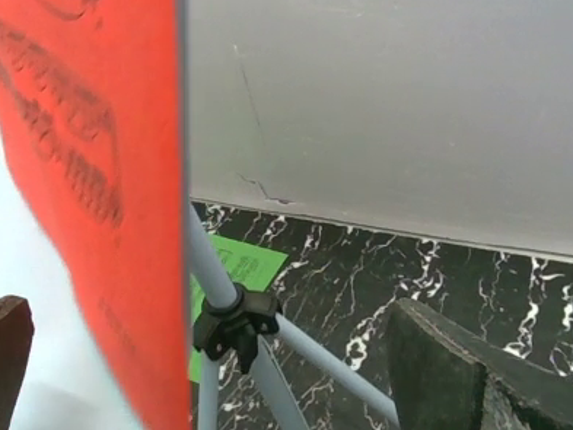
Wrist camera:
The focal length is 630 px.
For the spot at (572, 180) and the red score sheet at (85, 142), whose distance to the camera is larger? the spot at (572, 180)
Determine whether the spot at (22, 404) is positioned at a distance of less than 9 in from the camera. yes
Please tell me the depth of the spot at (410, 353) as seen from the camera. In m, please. roughly 0.131 m
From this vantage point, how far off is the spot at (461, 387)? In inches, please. roughly 4.1 in
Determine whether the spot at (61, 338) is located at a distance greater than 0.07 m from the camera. yes
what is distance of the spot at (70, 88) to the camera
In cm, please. roughly 14.4 cm
